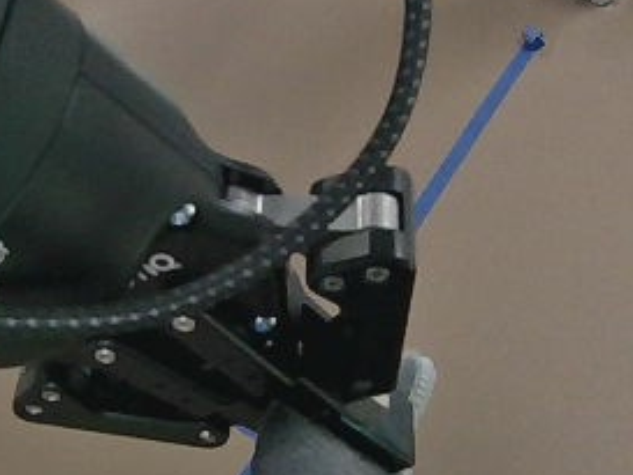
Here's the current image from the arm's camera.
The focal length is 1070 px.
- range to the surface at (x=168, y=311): 208 millimetres
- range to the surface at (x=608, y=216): 639 millimetres
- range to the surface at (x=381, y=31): 730 millimetres
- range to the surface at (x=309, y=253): 250 millimetres
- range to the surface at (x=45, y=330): 200 millimetres
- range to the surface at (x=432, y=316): 605 millimetres
